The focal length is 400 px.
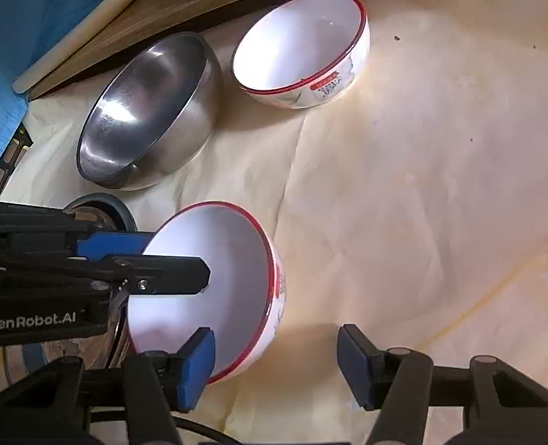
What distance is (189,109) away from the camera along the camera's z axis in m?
0.216

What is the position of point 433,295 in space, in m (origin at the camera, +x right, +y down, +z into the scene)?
(0.066, 0.030, 0.151)

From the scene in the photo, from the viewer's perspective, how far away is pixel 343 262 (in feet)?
0.587

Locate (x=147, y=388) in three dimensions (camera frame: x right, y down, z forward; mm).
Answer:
(-26, 34, 72)

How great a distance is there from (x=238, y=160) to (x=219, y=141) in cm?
2.7

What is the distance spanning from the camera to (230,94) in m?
0.276

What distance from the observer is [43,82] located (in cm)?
37.4

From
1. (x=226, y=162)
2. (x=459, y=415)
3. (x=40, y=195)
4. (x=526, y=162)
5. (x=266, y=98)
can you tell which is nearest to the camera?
(x=459, y=415)

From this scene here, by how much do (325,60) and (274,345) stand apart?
0.174 m

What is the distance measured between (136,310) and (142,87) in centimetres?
18.0

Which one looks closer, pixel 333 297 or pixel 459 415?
pixel 459 415

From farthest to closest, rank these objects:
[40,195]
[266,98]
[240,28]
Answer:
1. [40,195]
2. [240,28]
3. [266,98]

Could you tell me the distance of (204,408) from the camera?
18.3 cm

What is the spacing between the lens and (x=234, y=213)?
0.564 feet

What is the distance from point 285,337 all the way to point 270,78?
0.161 metres

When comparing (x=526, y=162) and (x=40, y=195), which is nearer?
(x=526, y=162)

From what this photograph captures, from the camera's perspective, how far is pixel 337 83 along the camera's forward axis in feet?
0.669

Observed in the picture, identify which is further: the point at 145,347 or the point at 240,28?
the point at 240,28

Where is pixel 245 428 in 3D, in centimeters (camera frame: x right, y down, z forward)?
(-1.4, 9.7, 16.8)

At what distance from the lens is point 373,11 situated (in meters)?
0.232

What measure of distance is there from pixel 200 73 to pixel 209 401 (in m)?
0.197

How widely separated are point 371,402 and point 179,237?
0.128 metres

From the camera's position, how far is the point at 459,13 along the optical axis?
0.643 feet
